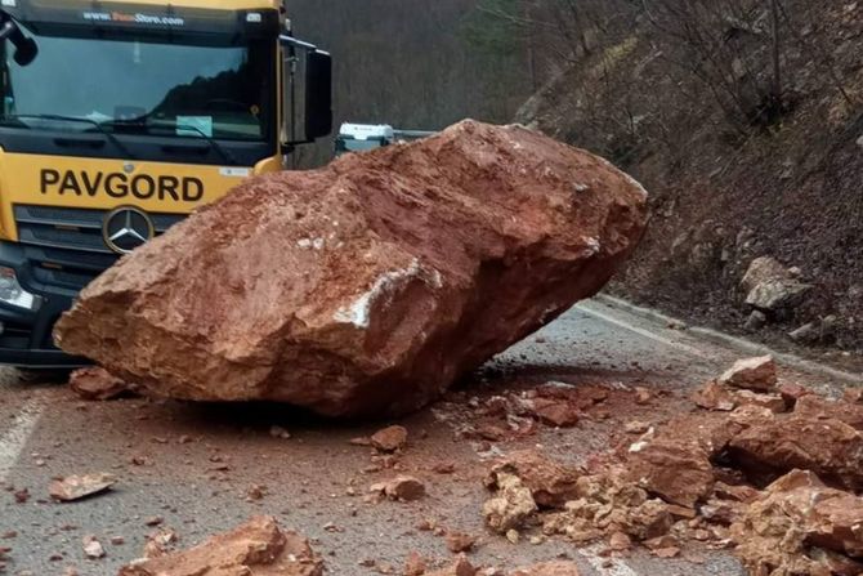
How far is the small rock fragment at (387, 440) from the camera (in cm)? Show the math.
Endpoints: (370, 438), (407, 438)
Physical span ≈ 21.6 cm
Span in the image = 407 - 370 = 37 px
Focal length ≈ 1170 px
Distance from the camera = focal length × physical span / span in the image = 1170 × 21.6 / 37 = 683.0 cm
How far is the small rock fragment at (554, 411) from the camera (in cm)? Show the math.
Endpoints: (534, 411), (580, 416)
Physical span ≈ 29.5 cm
Span in the image = √((580 - 534)² + (416 - 411)²) = 46 px
Distance from the camera = focal length × physical span / span in the image = 1170 × 29.5 / 46 = 750.3 cm
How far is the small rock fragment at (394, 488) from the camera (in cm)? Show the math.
Endpoints: (369, 489), (426, 488)
Physical span ≈ 28.4 cm
Span in the image = √((426 - 369)² + (489 - 488)²) = 57 px
Distance from the camera = focal length × physical span / span in the image = 1170 × 28.4 / 57 = 582.9 cm
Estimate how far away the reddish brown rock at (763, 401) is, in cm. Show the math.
Endpoints: (735, 395), (786, 405)
Physical span ≈ 32.5 cm
Span in the image = √((786 - 735)² + (405 - 395)²) = 52 px
Distance from the camera = focal length × physical span / span in the image = 1170 × 32.5 / 52 = 731.2 cm
